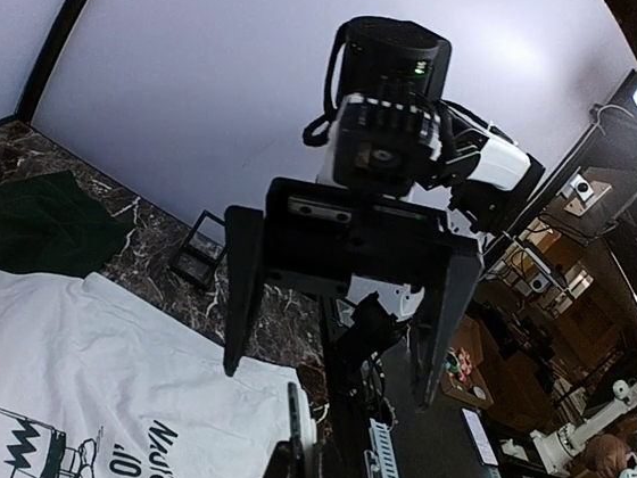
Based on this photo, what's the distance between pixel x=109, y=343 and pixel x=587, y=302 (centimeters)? 535.6
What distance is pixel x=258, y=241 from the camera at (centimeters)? 18.7
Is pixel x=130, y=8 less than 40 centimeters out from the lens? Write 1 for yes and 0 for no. 0
